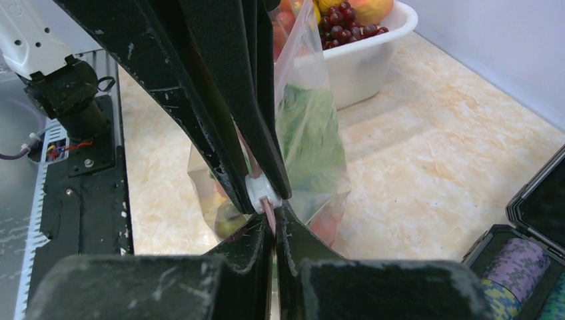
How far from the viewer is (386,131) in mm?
502

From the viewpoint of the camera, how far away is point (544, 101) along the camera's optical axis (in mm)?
529

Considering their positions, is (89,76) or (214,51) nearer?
(214,51)

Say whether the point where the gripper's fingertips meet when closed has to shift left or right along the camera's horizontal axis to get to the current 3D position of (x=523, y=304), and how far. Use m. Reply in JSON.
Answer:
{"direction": "right", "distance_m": 0.231}

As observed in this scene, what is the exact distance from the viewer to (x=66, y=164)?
18.37 inches

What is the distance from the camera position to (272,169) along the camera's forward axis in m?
0.098

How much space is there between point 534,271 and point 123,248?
471 millimetres

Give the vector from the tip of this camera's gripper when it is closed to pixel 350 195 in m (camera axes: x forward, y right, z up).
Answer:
(0.274, 0.104, -0.029)

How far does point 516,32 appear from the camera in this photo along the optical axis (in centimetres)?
53.7

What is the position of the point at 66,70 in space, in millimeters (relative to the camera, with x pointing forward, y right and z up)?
(407, -309, 131)

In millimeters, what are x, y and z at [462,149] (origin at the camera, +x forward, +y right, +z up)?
(471, 297, 20)

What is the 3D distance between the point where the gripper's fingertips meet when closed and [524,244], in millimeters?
308

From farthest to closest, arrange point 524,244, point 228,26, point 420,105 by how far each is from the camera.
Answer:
point 420,105 > point 524,244 > point 228,26

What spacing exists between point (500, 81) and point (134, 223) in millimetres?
728

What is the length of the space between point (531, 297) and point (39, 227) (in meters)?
0.595

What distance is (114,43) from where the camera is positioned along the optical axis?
0.228 feet

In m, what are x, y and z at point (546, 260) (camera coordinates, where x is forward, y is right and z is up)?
(0.292, 0.270, -0.101)

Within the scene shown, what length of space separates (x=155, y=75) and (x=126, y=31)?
12mm

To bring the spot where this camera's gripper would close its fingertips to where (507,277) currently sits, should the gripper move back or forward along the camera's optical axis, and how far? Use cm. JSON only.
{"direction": "forward", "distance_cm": 13.1}

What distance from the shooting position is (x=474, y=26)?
60.6cm

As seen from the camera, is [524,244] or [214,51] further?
[524,244]

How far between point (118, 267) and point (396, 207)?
419 mm

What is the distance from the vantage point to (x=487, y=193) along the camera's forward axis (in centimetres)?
41.7

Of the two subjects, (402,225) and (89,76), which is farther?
(89,76)

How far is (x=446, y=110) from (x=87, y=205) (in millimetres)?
621

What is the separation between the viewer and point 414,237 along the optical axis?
1.239 feet

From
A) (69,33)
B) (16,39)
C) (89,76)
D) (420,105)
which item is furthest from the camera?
(69,33)
